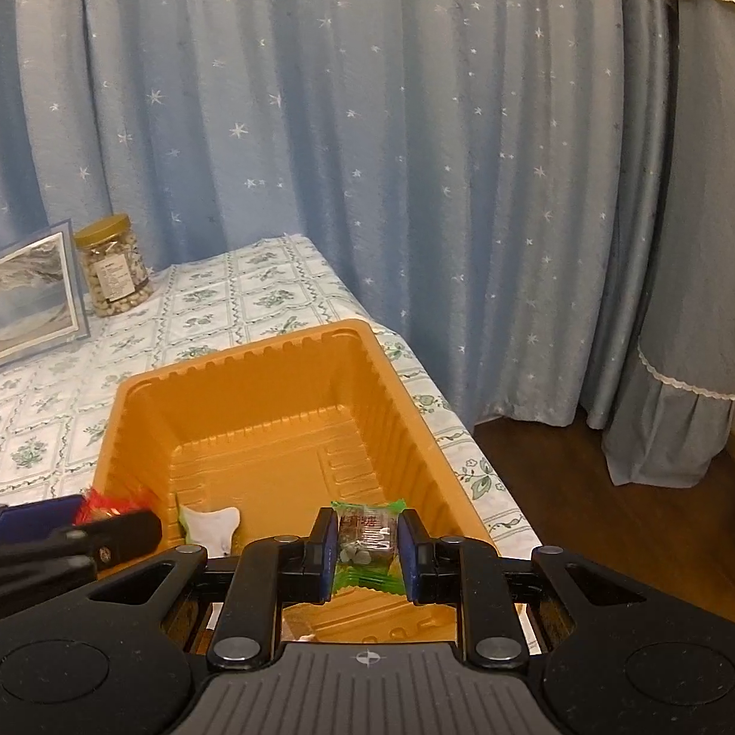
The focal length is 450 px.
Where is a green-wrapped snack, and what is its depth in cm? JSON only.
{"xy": [366, 538], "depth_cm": 12.7}
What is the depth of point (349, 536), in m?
0.128
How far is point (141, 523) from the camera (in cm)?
15.6
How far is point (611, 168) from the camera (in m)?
0.835
